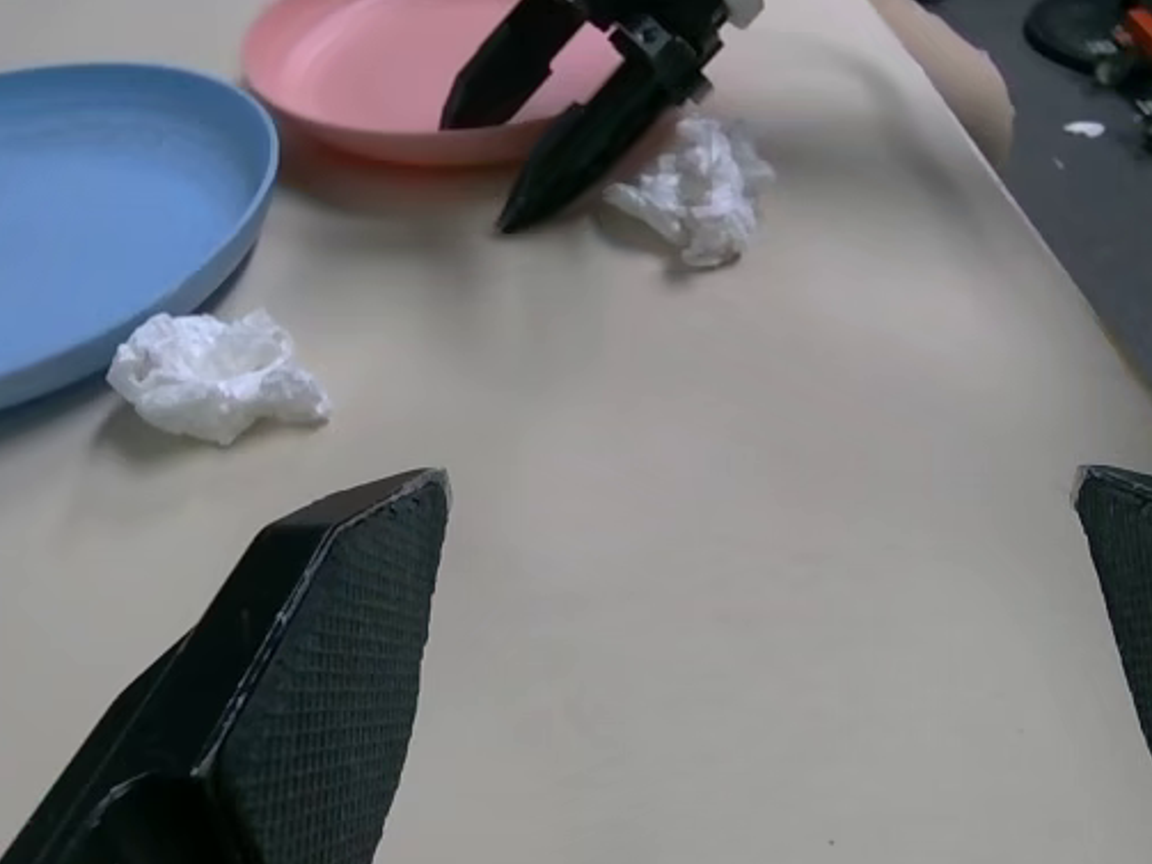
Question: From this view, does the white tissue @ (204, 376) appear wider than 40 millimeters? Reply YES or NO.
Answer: YES

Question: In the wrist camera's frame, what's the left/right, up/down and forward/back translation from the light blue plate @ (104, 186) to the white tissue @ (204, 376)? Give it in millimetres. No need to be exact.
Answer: 80 right; 74 down; 80 back

